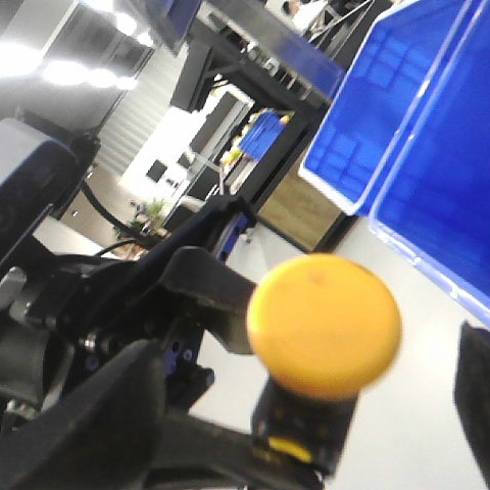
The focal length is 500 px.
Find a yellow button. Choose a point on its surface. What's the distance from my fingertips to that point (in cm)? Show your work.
Where the fingertips would meet: at (313, 371), depth ≈ 11.7 cm
Yellow button: at (322, 316), depth ≈ 12.2 cm
Forward = object depth − fingertip depth = 12.2 − 11.7 = 0.5 cm
Right of the fingertips ≈ 0.2 cm
Down from the fingertips ≈ -1.2 cm
Total distance = √(forward² + right² + down²) = √(0.5² + 0.2² + (-1.2)²) = 1.3 cm
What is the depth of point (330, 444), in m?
0.147
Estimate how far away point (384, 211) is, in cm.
52.9
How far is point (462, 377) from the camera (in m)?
0.112
